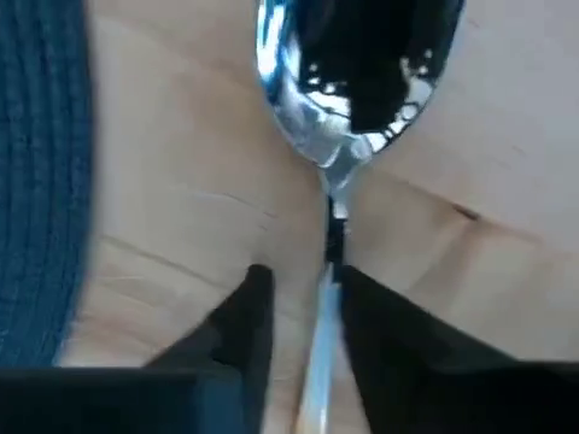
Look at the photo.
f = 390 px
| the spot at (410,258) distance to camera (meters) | 0.102 |
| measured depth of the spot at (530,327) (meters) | 0.114 |
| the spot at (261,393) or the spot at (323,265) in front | spot at (261,393) |
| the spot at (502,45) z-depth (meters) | 0.090 |
